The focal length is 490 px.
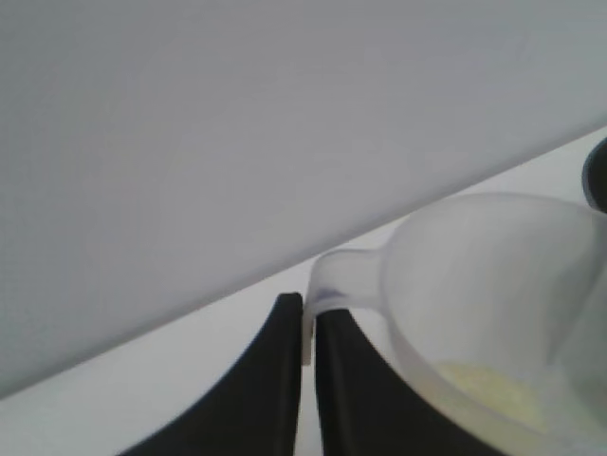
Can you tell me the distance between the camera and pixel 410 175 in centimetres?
42.6

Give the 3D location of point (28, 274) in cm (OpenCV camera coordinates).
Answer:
(-17.6, 3.7, 31.1)

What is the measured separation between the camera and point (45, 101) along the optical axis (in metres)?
0.28

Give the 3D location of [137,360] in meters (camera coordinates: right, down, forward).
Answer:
(-0.118, 0.100, 0.339)

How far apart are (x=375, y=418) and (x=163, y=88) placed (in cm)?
27.4

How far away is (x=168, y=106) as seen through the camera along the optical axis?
0.31m

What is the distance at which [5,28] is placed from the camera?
0.24m

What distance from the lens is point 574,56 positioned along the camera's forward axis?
45.1 centimetres

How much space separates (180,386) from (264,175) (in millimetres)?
158

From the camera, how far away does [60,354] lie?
1.107 feet

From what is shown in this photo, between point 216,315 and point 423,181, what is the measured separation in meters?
0.21

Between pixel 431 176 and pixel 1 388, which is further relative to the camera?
pixel 431 176

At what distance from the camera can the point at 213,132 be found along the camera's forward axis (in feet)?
1.10

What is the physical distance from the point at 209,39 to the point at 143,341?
213mm

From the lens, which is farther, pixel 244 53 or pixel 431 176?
pixel 431 176

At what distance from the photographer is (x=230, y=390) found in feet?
0.25

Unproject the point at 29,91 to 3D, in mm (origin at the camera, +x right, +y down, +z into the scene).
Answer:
(-152, -67, 269)

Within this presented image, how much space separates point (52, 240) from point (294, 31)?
20.4cm

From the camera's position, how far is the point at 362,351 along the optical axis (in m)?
0.09

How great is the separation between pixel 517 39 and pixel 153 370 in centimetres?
38.2
